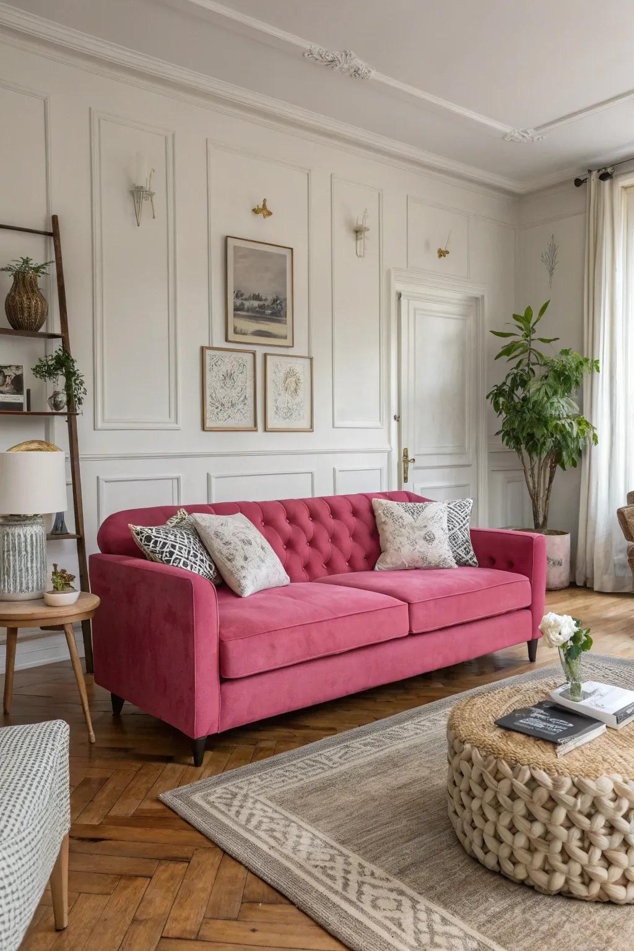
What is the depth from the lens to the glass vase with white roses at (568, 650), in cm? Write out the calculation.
Edges: (545, 614), (582, 696)
True size across the line of sight ≈ 25.1 cm
Size in the image = √((582 - 545)² + (696 - 614)²) = 90 px
Focal length ≈ 740 px
Distance = focal length × true size / size in the image = 740 × 25.1 / 90 = 206.4 cm
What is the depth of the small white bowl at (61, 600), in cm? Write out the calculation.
Edges: (43, 598), (78, 598)
True size across the line of sight ≈ 12.7 cm
Size in the image = 78 - 43 = 35 px
Distance = focal length × true size / size in the image = 740 × 12.7 / 35 = 268.5 cm
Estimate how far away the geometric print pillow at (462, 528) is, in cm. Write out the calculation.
Edges: (458, 500), (464, 566)
True size across the line of sight ≈ 35.3 cm
Size in the image = √((464 - 458)² + (566 - 500)²) = 66 px
Distance = focal length × true size / size in the image = 740 × 35.3 / 66 = 395.8 cm
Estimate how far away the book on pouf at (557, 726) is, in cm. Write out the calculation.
Edges: (495, 722), (606, 729)
True size across the line of sight ≈ 29.3 cm
Size in the image = √((606 - 495)² + (729 - 722)²) = 111 px
Distance = focal length × true size / size in the image = 740 × 29.3 / 111 = 195.3 cm
